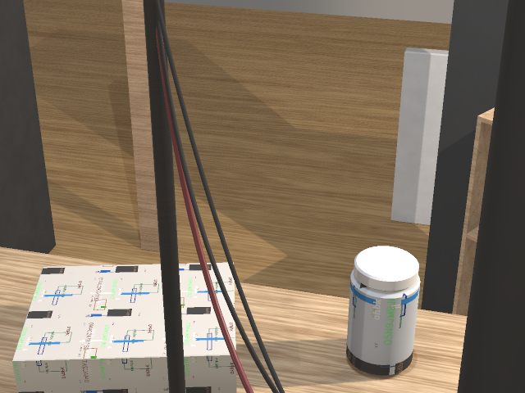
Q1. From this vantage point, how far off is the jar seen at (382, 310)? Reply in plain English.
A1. 85.6 centimeters, roughly.

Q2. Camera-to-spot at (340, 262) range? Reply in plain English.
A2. 279.3 centimeters.

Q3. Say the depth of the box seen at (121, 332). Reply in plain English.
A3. Looks like 87.8 centimeters.

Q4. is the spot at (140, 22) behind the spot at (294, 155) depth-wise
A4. no

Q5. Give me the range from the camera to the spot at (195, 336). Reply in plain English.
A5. About 87.1 centimeters from the camera.

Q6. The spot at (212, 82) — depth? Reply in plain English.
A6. 418.4 centimeters from the camera.

